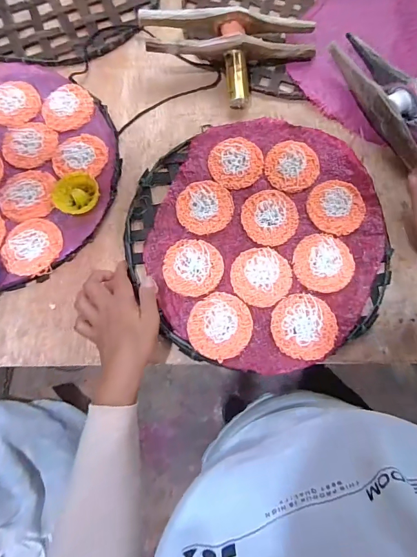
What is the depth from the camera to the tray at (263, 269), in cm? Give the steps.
Opposite edges: (124, 245), (391, 247)
Actual size across the line of sight ≈ 37.1 cm
Size in the image = √((391 - 124)² + (247 - 245)²) = 267 px
Focal length ≈ 370 px
Distance from the camera = focal length × actual size / size in the image = 370 × 37.1 / 267 = 51.4 cm
